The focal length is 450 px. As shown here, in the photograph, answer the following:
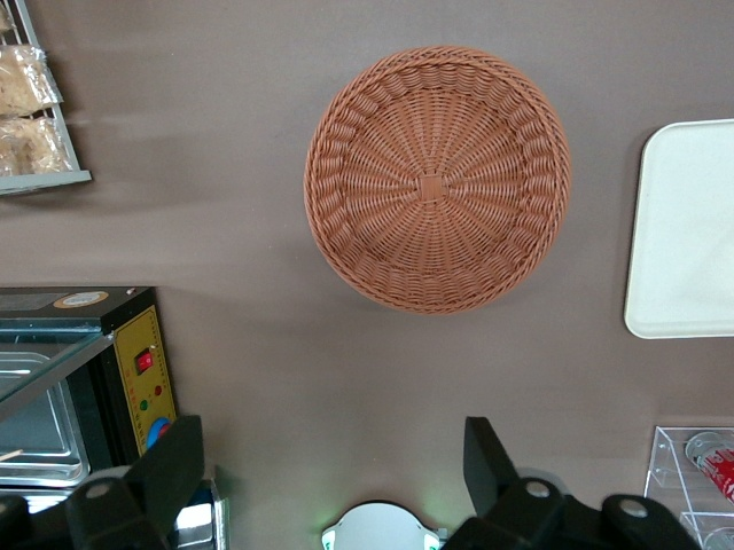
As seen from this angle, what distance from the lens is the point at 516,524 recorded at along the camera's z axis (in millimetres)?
91

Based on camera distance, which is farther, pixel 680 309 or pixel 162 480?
pixel 680 309

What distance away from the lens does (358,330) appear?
2.004 ft

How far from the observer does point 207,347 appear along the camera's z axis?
637 millimetres

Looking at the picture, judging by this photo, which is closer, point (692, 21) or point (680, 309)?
point (692, 21)

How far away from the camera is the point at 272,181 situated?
21.90 inches

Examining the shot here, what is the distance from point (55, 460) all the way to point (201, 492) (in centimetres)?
19.2

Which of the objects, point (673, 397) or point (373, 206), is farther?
point (673, 397)

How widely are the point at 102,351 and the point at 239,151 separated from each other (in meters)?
0.28

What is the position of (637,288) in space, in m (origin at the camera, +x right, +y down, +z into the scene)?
(0.339, 0.009, 0.562)

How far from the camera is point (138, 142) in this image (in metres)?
0.55

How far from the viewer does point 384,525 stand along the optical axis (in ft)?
2.14

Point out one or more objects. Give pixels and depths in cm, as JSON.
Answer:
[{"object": "tray", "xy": [687, 229], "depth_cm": 53.5}, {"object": "basket", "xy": [437, 179], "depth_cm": 52.8}]

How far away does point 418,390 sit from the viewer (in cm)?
63.2

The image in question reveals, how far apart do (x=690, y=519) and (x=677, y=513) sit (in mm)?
17

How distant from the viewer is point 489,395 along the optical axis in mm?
626

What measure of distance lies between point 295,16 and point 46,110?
31.1cm

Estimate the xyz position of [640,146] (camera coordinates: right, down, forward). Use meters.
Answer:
(0.313, -0.156, 0.511)
